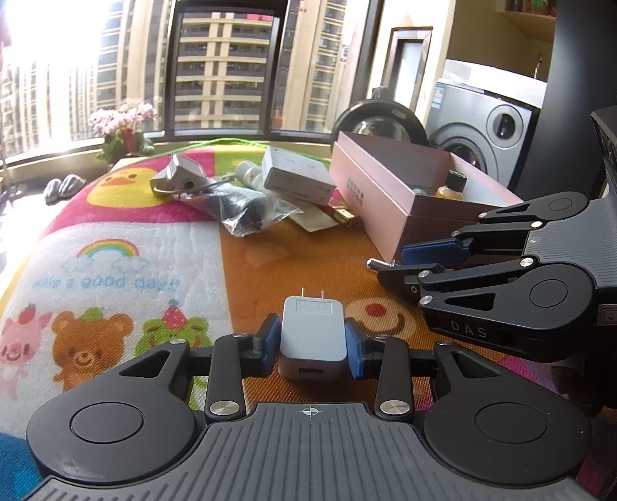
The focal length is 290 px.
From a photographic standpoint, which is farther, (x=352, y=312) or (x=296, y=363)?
(x=352, y=312)

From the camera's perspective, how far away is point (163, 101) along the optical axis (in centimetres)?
154.8

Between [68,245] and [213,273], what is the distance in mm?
141

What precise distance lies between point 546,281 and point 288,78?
211.0cm

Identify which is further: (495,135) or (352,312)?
(495,135)

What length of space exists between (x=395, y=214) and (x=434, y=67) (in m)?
1.54

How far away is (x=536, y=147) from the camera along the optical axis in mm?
782

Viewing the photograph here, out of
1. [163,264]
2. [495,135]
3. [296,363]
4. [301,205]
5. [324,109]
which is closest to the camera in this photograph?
[296,363]

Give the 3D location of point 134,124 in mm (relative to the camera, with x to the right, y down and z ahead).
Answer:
(-997, -743, 1312)

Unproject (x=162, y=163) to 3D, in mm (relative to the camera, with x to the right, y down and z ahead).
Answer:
(-207, -129, 358)

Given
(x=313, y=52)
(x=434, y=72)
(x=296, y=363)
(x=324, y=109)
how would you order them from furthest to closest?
(x=324, y=109), (x=313, y=52), (x=434, y=72), (x=296, y=363)

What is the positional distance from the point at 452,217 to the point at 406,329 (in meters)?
0.10

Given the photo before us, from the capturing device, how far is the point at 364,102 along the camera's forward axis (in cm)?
129.6

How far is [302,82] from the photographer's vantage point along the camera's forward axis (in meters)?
1.83

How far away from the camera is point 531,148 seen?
803mm

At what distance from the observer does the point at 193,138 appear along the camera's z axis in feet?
5.71

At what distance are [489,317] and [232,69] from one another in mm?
2053

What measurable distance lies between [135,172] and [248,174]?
0.532ft

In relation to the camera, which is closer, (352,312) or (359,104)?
(352,312)

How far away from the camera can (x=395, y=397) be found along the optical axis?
0.211 ft

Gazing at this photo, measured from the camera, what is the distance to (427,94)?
1.34 meters

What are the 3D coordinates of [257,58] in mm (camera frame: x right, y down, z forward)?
(-345, -1324, 1603)

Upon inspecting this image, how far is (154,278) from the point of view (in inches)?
7.26
